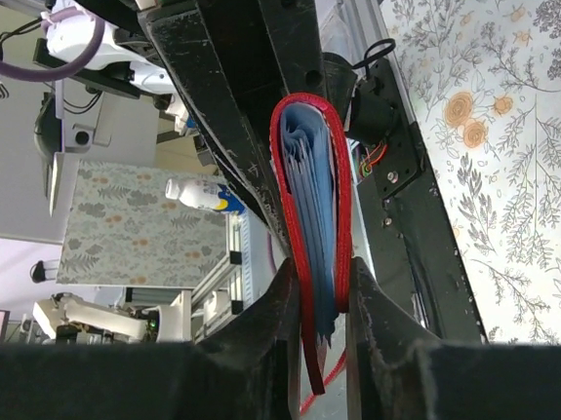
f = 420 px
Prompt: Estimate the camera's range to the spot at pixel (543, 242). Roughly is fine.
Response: 330 millimeters

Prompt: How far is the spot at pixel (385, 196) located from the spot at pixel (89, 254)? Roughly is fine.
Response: 1918 millimeters

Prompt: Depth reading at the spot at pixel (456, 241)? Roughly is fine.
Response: 411 millimeters

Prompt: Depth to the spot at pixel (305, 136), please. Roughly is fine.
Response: 122 millimeters

